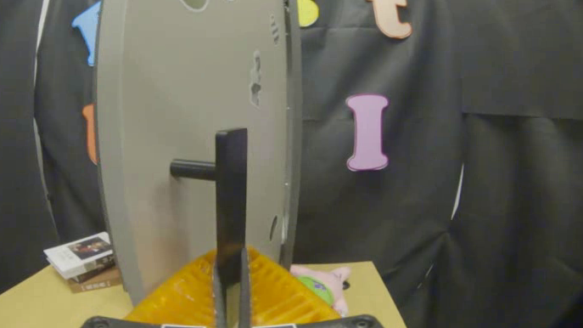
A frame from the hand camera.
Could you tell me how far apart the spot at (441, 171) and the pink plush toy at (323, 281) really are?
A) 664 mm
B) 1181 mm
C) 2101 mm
A) 664 mm
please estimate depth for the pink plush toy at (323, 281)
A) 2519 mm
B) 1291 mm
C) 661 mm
C) 661 mm
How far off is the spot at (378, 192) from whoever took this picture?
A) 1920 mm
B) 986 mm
B) 986 mm
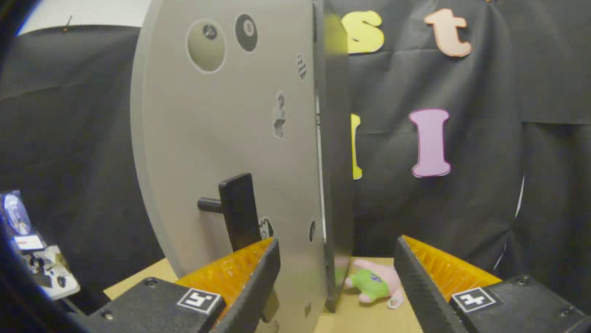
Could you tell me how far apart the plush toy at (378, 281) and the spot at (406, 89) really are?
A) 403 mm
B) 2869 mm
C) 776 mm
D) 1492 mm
C) 776 mm
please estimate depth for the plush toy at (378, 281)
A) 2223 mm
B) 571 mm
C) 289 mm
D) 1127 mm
B) 571 mm
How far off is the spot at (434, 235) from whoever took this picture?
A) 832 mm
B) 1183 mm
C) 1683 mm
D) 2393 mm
A) 832 mm
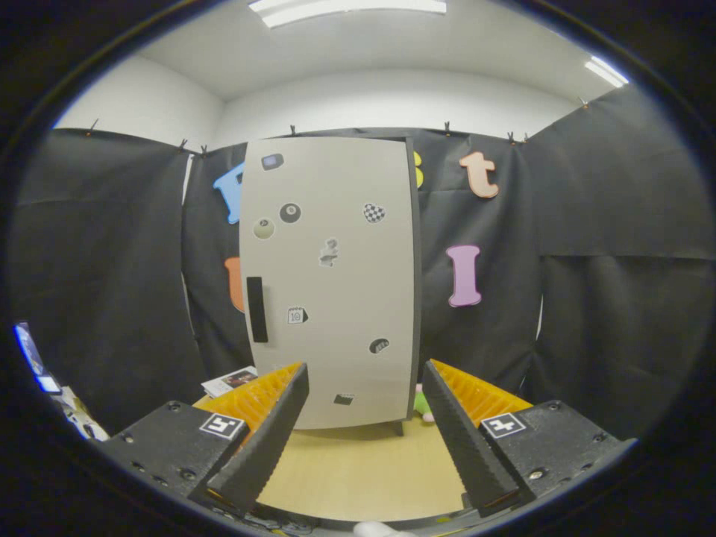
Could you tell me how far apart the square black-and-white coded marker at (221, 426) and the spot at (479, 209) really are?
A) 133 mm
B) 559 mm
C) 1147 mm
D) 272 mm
C) 1147 mm
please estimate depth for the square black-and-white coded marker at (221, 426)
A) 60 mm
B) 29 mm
A) 60 mm
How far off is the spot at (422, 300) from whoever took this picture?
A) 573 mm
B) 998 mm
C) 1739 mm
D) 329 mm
B) 998 mm
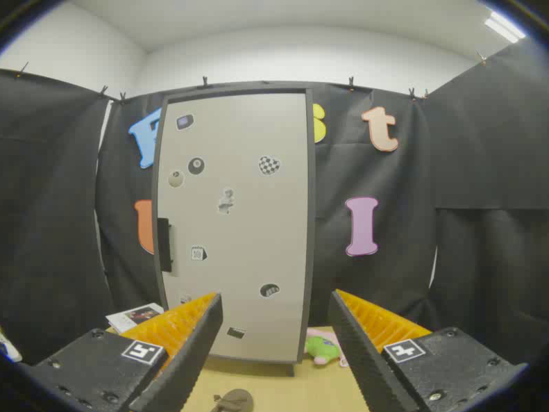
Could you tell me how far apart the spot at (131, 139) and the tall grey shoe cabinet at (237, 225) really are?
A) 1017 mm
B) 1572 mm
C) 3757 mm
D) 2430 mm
A) 1017 mm
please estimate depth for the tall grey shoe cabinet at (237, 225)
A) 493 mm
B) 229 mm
A) 493 mm
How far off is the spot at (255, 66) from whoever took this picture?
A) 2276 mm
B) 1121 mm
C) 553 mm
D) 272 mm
B) 1121 mm
